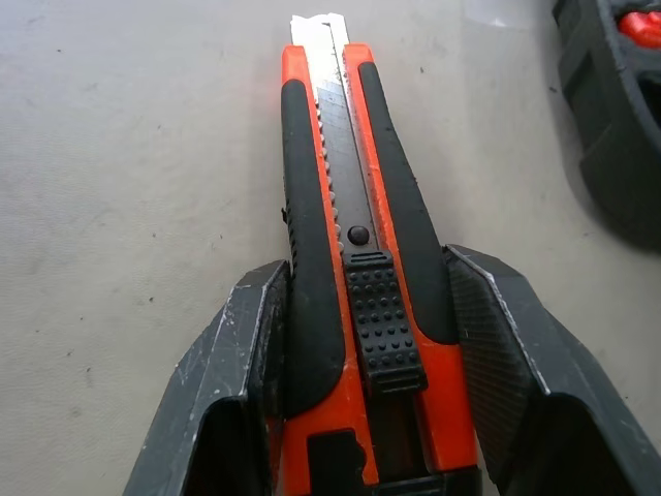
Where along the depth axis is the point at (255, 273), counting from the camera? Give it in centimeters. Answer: 8.3 cm
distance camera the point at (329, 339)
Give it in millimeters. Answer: 79 mm
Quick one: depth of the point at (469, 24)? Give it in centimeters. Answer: 15.2 cm
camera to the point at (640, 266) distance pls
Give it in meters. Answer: 0.110 m
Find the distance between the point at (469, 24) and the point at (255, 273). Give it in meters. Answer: 0.131 m
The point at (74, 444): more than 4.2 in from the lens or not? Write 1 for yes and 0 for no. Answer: 0
